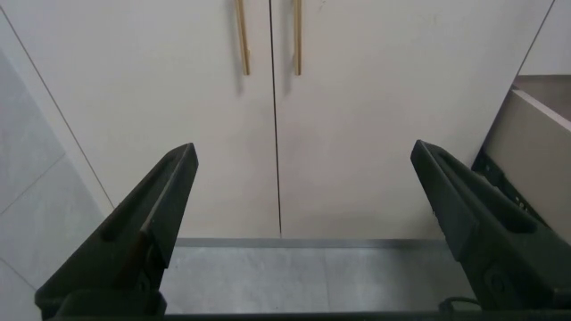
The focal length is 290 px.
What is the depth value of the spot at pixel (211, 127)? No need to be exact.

22 inches

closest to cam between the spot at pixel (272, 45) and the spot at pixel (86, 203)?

The spot at pixel (272, 45)

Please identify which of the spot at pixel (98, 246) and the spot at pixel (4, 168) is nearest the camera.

The spot at pixel (98, 246)

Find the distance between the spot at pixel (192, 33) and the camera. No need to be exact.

18 inches

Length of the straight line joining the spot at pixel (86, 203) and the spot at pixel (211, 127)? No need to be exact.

14 inches

